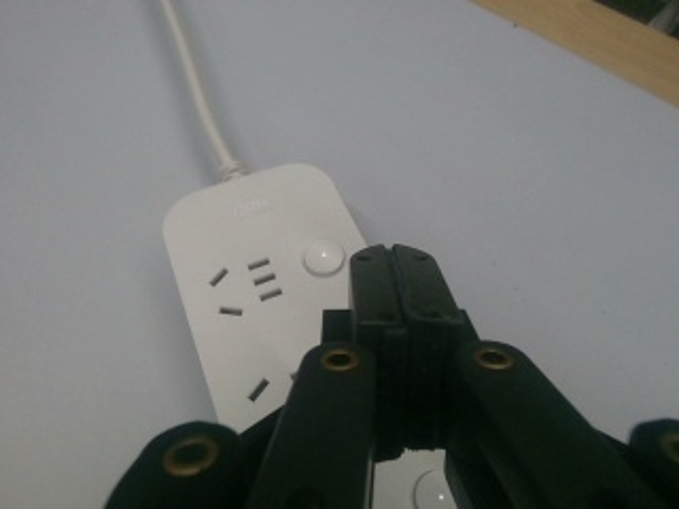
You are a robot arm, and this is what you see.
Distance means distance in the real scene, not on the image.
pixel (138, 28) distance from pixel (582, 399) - 0.297m.
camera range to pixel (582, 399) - 0.176m.
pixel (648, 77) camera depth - 0.281m.
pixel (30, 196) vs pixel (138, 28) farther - Pixel (138, 28).
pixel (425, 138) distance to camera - 0.238m.
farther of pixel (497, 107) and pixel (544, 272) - Pixel (497, 107).
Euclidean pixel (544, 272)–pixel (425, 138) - 0.089m.
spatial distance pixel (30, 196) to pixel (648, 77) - 0.347m.
